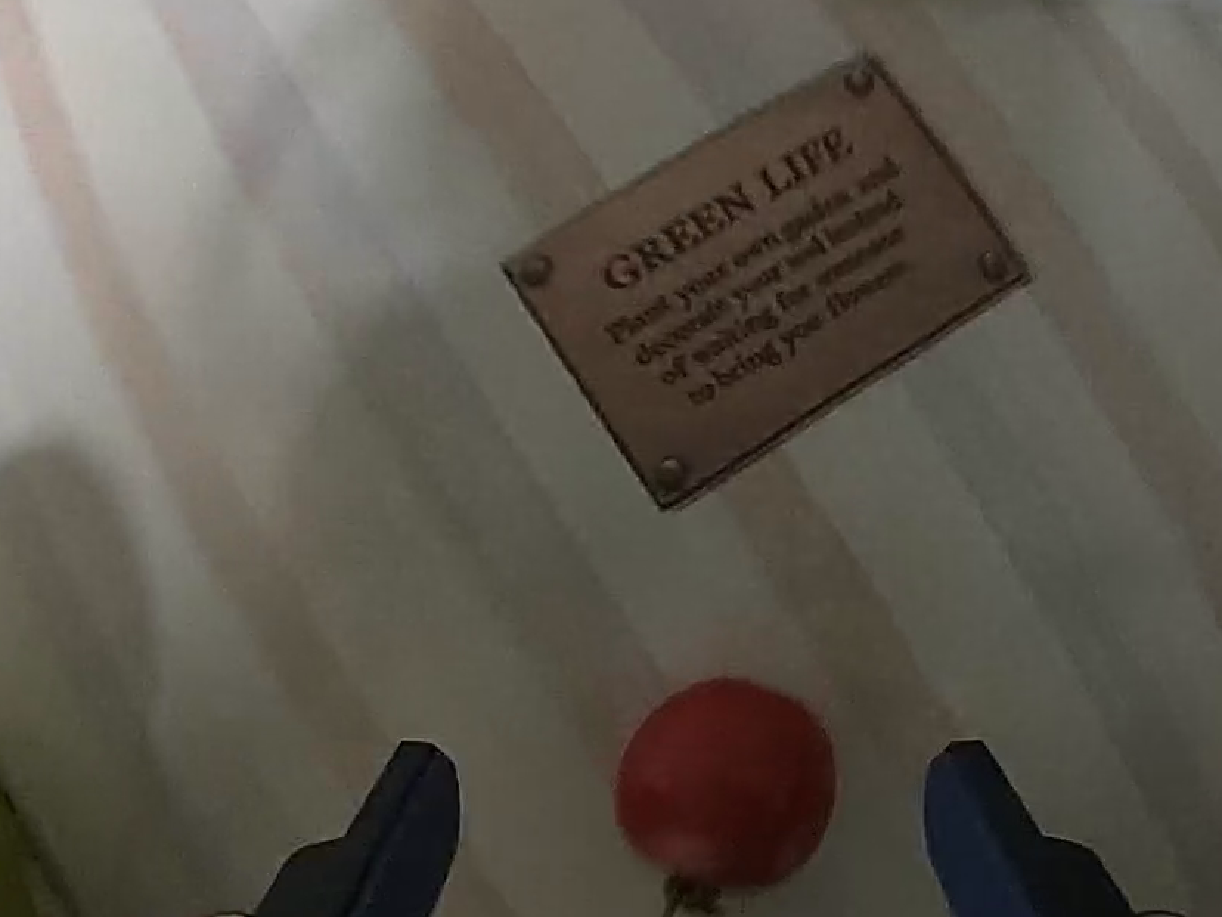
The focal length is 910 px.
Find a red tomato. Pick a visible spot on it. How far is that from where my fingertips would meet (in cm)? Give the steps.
Where the fingertips would meet: pixel (683, 756), depth ~ 13.1 cm
Red tomato: pixel (725, 823), depth ~ 11.9 cm
Forward = object depth - fingertip depth = 11.9 - 13.1 = -1.2 cm
Right of the fingertips ~ 0.6 cm
Down from the fingertips ~ 0.7 cm
Distance = sqrt(forward**2 + right**2 + down**2) = sqrt((-1.2)**2 + 0.6**2 + 0.7**2) = 1.5 cm
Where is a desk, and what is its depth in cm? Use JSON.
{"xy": [385, 254], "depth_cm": 14.0}
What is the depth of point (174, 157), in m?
0.14
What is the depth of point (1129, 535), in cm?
14.1
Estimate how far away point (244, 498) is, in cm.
14.1
